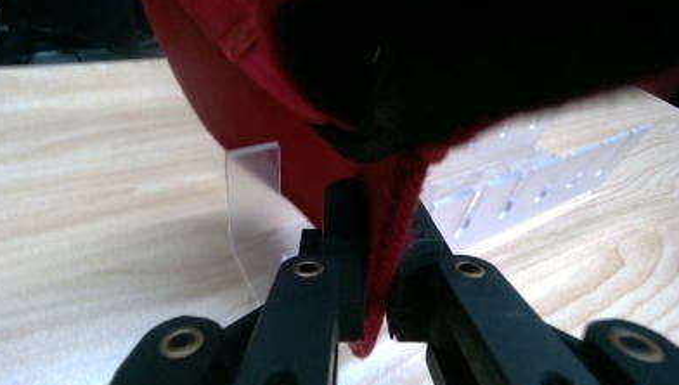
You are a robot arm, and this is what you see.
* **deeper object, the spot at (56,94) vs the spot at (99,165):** spot at (56,94)
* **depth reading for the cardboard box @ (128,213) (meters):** Not in the image
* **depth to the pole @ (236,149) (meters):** Can't see any pole
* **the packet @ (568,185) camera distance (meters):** Not in frame
